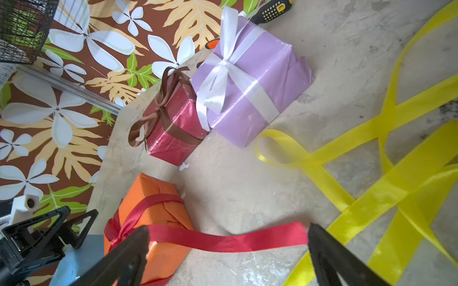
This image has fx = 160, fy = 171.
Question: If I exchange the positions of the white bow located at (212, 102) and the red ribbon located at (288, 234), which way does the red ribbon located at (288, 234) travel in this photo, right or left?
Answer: left

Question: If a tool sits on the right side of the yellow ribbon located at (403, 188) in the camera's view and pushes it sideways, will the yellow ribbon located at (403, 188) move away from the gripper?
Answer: no

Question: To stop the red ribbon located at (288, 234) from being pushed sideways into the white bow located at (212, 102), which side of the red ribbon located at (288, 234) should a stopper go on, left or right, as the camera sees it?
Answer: left

